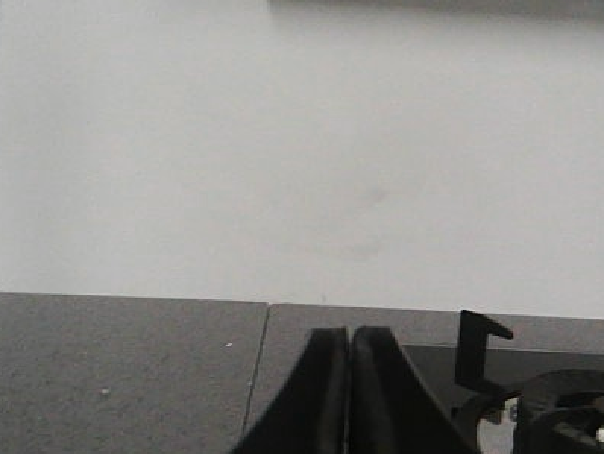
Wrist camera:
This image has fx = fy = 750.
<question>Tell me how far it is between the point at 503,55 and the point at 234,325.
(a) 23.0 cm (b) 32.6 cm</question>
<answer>b</answer>
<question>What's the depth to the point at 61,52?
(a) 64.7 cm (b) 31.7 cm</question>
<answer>a</answer>
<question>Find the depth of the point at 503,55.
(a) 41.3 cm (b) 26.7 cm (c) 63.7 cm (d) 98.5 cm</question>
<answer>c</answer>
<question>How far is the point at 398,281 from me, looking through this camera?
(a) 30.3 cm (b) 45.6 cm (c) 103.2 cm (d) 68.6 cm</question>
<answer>d</answer>
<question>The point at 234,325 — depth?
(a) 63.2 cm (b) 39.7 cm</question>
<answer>a</answer>
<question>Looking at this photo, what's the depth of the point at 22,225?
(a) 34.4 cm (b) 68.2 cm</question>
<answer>b</answer>
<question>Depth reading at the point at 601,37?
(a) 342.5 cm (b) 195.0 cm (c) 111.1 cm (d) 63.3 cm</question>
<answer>d</answer>
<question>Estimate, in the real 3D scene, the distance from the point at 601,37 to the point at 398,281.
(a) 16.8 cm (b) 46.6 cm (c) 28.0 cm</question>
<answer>c</answer>
